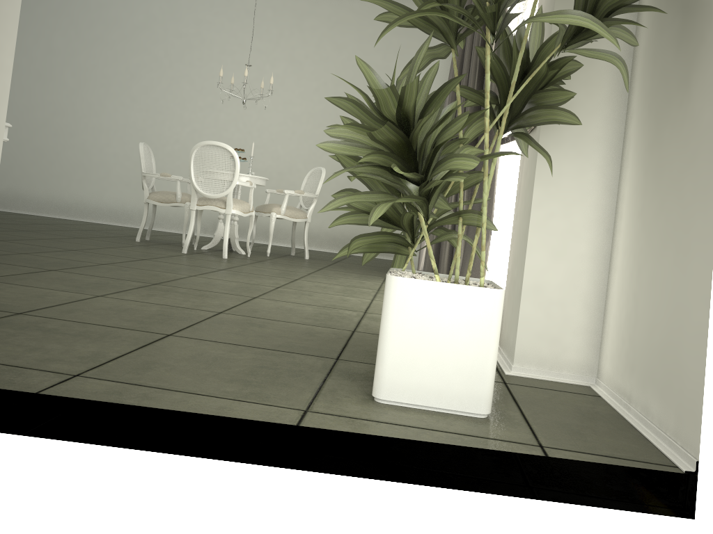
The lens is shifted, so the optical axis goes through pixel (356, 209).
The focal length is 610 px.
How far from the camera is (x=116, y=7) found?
30.2 feet

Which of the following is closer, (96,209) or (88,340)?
(88,340)

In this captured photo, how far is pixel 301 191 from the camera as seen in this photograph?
6697mm

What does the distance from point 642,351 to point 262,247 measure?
258 inches

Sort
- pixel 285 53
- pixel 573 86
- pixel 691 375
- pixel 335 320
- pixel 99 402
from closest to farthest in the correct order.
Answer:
pixel 691 375
pixel 99 402
pixel 573 86
pixel 335 320
pixel 285 53

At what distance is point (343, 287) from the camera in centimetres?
446

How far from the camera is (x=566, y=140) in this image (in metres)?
2.28

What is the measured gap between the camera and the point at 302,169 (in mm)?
8869

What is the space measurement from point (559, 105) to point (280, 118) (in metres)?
7.20

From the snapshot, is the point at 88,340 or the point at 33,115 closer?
the point at 88,340

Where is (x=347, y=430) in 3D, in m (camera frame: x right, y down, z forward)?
(-0.02, 0.52, 1.44)

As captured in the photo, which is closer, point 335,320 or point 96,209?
point 335,320

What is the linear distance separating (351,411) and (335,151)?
0.68 metres

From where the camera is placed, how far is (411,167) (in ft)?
5.40

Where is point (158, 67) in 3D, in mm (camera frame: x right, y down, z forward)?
(-2940, -2098, 9123)

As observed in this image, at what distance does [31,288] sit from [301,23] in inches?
269

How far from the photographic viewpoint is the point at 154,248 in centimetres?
584

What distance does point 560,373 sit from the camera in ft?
7.38

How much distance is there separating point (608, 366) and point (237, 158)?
413 cm

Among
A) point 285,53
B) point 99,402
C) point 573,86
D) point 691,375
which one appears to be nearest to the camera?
point 691,375

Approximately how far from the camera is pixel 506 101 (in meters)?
1.98

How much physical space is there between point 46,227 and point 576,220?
6.43 metres

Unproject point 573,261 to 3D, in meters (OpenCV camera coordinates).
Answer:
(0.80, 0.19, 2.26)
